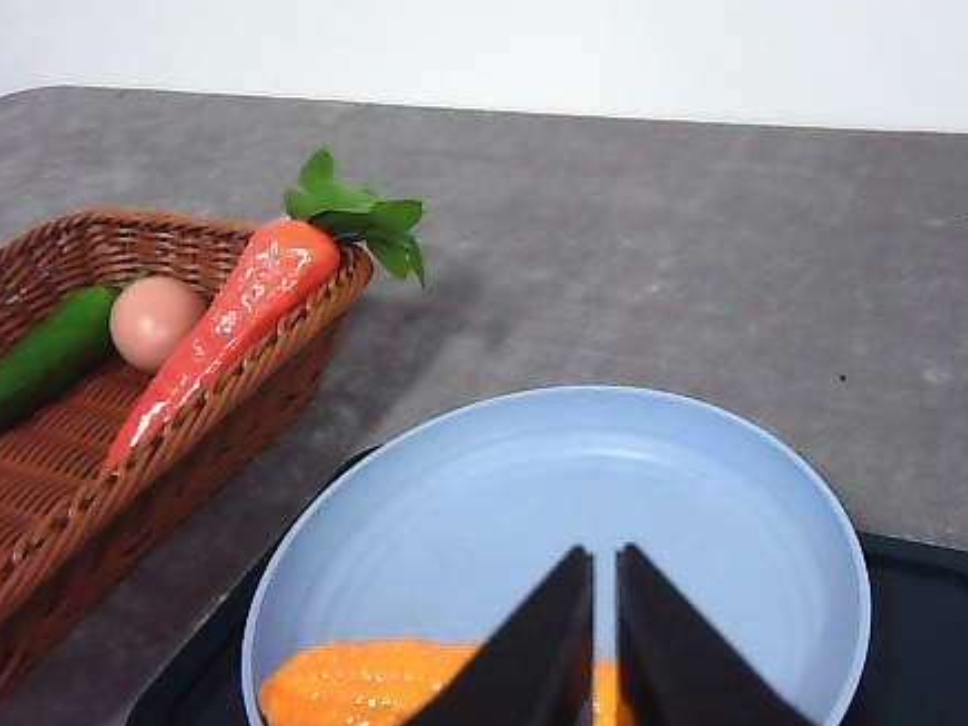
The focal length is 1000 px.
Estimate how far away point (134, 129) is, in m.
0.808
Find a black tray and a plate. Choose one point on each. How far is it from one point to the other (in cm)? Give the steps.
Black tray: at (940, 716), depth ≈ 30.2 cm
Plate: at (427, 542), depth ≈ 37.5 cm
Offset in the image plane ≈ 17.0 cm
Depth offset = 37.5 - 30.2 = 7.3 cm
Straight-line distance = sqrt(offset in the image plane^2 + depth offset^2) = sqrt(17.0^2 + 7.3^2) = 18.5 cm
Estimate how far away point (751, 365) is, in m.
0.463
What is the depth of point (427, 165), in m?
0.694
